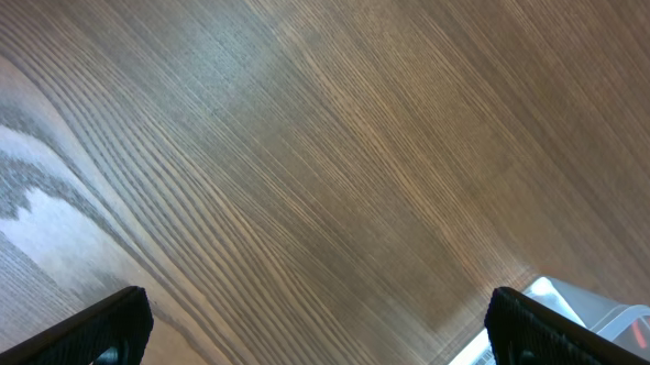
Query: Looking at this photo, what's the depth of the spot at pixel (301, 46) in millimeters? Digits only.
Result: 299
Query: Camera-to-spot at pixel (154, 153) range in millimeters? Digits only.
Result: 289
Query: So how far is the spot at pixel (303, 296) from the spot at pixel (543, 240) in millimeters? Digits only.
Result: 243
